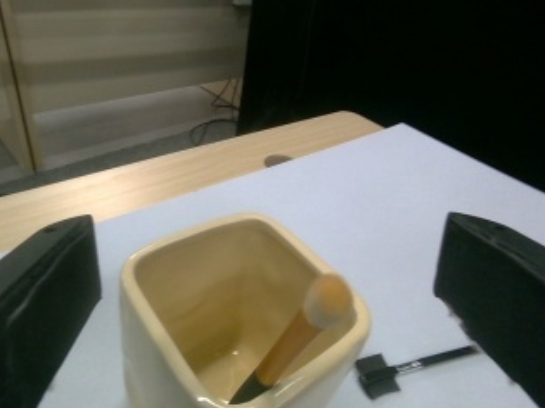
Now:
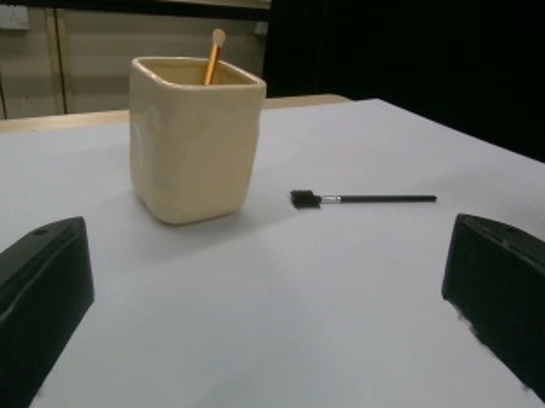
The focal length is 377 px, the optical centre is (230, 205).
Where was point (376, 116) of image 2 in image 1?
[411, 154]
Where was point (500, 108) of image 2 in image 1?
[515, 107]
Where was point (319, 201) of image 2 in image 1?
[395, 375]
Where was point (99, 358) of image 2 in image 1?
out of view
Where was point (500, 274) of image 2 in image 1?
on the gripper
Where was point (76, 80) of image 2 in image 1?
[31, 68]
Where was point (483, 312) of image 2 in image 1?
on the gripper
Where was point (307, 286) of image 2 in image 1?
out of view
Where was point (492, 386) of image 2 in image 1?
out of view
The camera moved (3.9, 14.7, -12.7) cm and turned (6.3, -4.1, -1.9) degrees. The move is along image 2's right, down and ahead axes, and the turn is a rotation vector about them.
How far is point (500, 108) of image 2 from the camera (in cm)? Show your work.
Match in image 1: (515, 107)
Lens distortion: small
Without the rotation = (515, 107) rotated by (-6.3, 4.1, 1.9) degrees = (556, 156)
Parallax in x = 556 - 500 = 56 px
Pixels from centre = 556 - 230 = 326 px
Depth = (focal length * move right - pixels from centre * move ahead) / parallax = (377 * 3.9 - 326 * (-12.7)) / 56 = (1470.3 - (-4140.2)) / 56 = 5610.5 / 56 = 100.2 cm
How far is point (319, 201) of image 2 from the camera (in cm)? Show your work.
Match in image 1: (395, 375)
Lens distortion: small
Without the rotation = (395, 375) rotated by (-6.3, 4.1, 1.9) degrees = (433, 442)
Parallax in y = 442 - 201 = 241 px
Pixels from centre = 442 - 205 = 237 px
Depth = (focal length * move down - pixels from centre * move ahead) / parallax = (377 * 14.7 - 237 * (-12.7)) / 241 = (5541.9 - (-3009.9)) / 241 = 8551.8 / 241 = 35.5 cm
